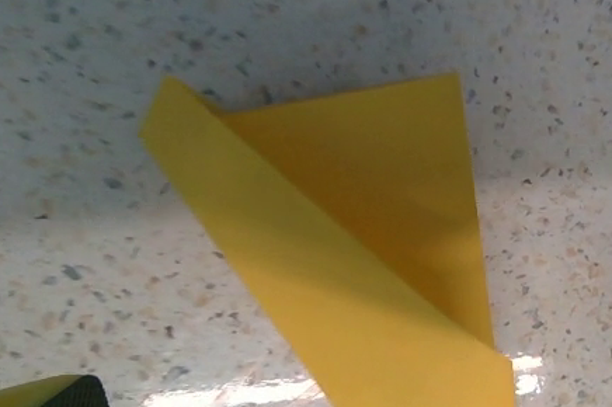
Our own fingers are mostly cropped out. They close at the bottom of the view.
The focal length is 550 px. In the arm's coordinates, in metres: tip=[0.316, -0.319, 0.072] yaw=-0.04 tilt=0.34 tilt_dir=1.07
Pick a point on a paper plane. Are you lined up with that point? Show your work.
Paper plane: pixel (376, 289)
Spot straight below the gripper: (338, 293)
Error right in the image: about 0.007 m
Error up in the image: about 0.010 m
Image right, in the arm's axes = (cos(yaw), sin(yaw)) = (cos(-0.04), sin(-0.04)) = (0.999, -0.040)
Image up, in the arm's axes = (-sin(yaw), cos(yaw)) = (0.040, 0.999)
Move = error right * image right + error up * image up = 0.007 * (0.999, -0.040) + 0.010 * (0.040, 0.999) = (0.007, 0.010) m
Target = tip + move = (0.316, -0.319) + (0.007, 0.010) = (0.323, -0.309) m
Length of the move = sqrt(0.007^2 + 0.010^2) = 0.012 m
Lined up (within 0.02 m)? 0.012 < 0.02, so yes
